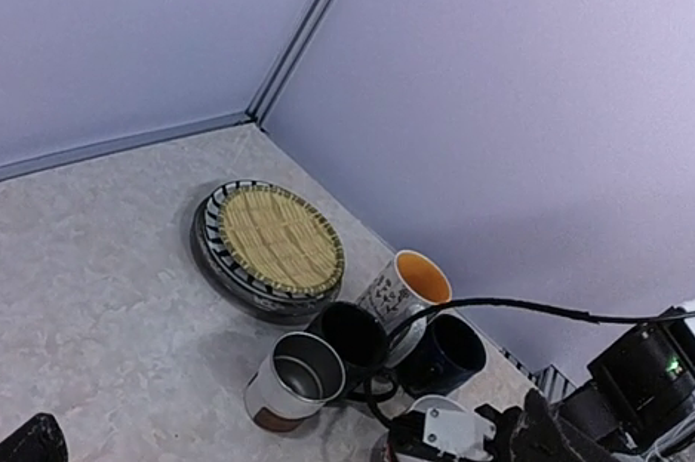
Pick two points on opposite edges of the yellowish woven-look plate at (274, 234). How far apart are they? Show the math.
True span ~ 17.5 cm
Edge pixels: (224, 206), (341, 276)
Span in pixels = sqrt((341 - 224)**2 + (276 - 206)**2) = 136 px
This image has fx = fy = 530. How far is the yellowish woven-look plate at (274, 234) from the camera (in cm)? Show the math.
Depth = focal length * true span / span in pixels = 530 * 17.5 / 136 = 68.2 cm
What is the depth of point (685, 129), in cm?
61.2
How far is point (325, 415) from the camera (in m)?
0.534
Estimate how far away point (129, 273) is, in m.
0.558
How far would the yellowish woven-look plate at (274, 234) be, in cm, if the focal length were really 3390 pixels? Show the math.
Depth = focal length * true span / span in pixels = 3390 * 17.5 / 136 = 436.2 cm
